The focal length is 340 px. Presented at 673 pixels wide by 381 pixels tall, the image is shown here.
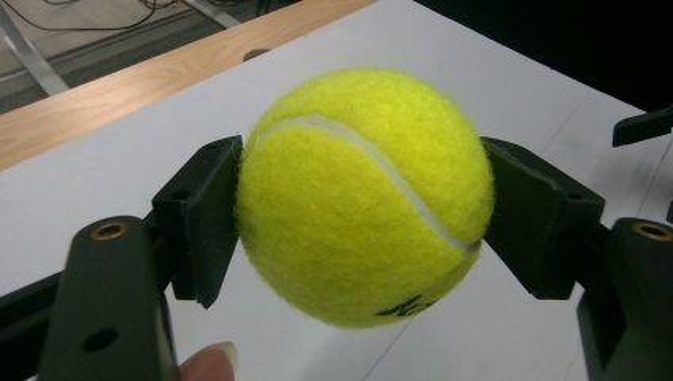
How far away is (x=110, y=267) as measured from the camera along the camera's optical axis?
63mm

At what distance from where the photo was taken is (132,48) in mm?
1513

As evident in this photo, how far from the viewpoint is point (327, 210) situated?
0.077 meters

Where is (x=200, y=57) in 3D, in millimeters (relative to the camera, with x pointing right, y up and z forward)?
(-165, 163, 421)

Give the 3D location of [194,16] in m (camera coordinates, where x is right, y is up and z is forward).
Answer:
(-0.716, 0.885, 1.741)

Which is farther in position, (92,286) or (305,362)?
(305,362)

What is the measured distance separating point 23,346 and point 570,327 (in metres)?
0.287

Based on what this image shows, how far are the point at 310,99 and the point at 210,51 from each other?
1.336 ft

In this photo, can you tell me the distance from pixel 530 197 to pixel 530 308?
0.197 metres

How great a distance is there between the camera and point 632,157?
1.138ft

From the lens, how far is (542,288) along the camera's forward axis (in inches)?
3.27

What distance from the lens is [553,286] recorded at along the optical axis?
0.082 m

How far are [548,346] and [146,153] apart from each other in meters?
0.337

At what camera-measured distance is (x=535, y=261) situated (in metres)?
0.083

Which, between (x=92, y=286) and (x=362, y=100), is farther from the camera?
(x=362, y=100)

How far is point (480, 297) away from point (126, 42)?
71.95 inches

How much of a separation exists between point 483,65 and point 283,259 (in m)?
0.429

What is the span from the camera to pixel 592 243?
7.6 cm

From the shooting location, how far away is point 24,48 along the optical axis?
134.8cm

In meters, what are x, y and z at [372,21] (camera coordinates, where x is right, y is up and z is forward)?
(0.051, 0.231, 0.468)

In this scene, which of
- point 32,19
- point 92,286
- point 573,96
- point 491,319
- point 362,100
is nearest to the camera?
point 92,286

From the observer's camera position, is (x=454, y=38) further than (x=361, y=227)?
Yes

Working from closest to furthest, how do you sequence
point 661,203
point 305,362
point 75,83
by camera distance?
point 305,362, point 661,203, point 75,83
